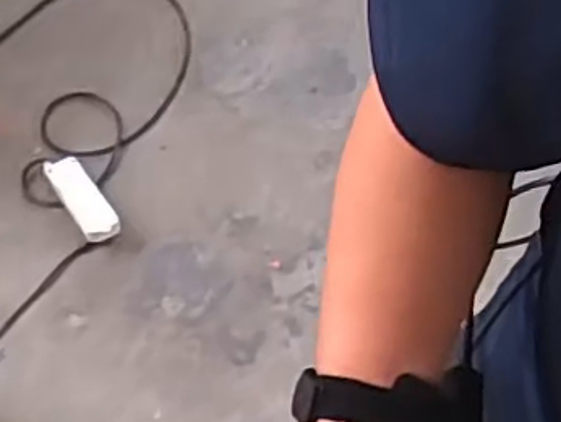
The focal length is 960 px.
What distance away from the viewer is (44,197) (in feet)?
5.825

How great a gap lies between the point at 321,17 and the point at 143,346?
79.8 cm

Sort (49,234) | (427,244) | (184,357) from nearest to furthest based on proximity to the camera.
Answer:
(427,244) → (184,357) → (49,234)

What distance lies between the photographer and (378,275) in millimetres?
463

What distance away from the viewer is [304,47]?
6.347 feet

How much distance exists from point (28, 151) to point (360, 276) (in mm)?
1462

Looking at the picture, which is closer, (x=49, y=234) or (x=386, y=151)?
(x=386, y=151)

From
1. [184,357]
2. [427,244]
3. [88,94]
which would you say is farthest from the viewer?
[88,94]

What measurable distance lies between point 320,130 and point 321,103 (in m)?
0.065

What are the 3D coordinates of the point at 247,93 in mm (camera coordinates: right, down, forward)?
(-65, -232, 1887)

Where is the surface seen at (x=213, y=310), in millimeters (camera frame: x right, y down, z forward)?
(-115, 171, 1666)

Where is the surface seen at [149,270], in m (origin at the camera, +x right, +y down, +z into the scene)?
(-0.227, 0.103, 1.696)

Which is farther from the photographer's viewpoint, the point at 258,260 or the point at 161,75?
the point at 161,75

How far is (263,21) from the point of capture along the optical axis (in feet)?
6.391

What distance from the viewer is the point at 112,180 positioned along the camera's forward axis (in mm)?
1804

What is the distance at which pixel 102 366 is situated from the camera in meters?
1.643

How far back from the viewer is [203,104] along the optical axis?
184.5cm

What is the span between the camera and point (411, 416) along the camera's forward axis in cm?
49.4

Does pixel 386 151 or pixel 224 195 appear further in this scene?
pixel 224 195

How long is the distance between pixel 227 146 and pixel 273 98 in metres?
0.146

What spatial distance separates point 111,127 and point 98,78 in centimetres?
12.0

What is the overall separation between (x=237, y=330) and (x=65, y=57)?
27.50 inches

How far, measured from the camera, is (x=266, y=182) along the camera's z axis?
179.9 centimetres
